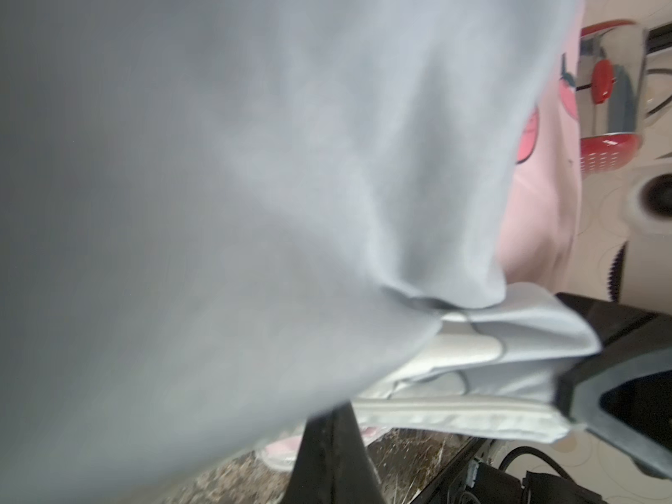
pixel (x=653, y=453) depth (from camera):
12 cm
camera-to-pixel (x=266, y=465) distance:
16 cm
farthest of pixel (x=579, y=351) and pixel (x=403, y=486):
Pixel (x=403, y=486)
